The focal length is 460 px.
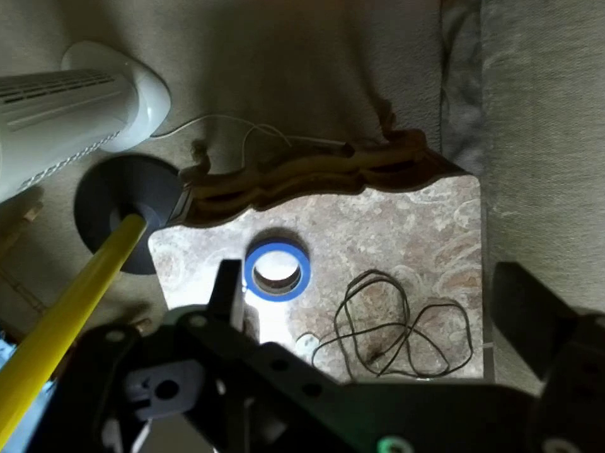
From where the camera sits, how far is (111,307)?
138.6 cm

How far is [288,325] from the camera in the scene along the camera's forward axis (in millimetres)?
805

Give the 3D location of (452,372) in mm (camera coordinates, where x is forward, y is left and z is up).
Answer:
(870, -276, -271)

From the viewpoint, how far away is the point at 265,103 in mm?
1210

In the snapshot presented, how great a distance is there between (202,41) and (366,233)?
70.7 cm

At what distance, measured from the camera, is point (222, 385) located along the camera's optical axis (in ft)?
0.32

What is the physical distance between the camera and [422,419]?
8.6 cm

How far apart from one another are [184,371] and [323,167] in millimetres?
733

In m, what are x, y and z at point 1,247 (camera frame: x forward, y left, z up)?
(1.069, 0.720, -0.051)

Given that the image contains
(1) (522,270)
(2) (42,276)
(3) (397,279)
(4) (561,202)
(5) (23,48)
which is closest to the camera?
(1) (522,270)

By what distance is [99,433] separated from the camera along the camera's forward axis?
0.08 metres

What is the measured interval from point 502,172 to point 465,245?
14.1cm

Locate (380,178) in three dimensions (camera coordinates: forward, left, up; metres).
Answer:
(0.785, -0.130, 0.080)

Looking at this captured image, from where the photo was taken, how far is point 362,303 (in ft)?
2.63

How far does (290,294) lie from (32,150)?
16.90 inches

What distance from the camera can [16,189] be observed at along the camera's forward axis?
58.8 cm

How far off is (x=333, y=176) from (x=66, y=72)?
535mm

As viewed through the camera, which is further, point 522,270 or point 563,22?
point 563,22

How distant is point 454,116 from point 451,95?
5.2 centimetres

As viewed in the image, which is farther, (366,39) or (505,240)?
(366,39)

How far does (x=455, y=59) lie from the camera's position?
1.16m

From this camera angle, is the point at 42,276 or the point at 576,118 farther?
the point at 42,276

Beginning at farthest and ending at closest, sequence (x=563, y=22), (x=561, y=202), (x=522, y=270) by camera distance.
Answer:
(x=561, y=202) → (x=563, y=22) → (x=522, y=270)
